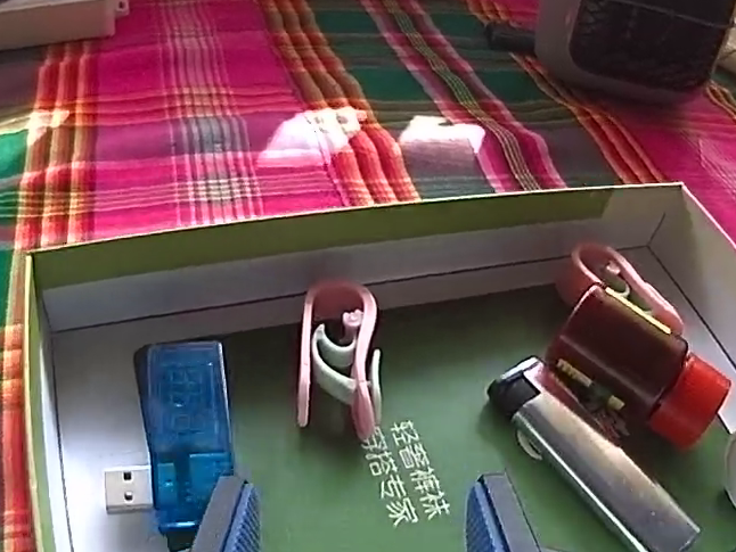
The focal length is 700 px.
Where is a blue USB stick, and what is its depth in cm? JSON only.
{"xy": [178, 376], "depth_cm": 18.5}
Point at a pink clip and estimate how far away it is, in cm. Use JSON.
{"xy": [343, 304], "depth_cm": 21.1}
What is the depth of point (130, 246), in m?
0.194
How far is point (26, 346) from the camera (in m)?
0.161
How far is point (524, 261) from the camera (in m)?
0.251
